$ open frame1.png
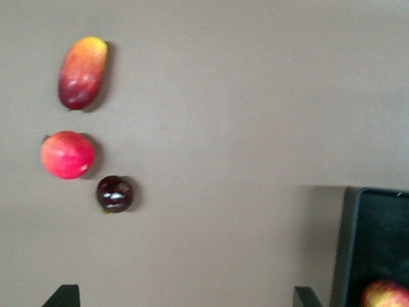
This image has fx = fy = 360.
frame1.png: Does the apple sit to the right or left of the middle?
right
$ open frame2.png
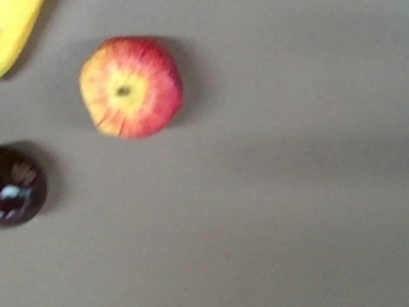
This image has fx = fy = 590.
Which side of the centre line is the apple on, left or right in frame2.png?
left
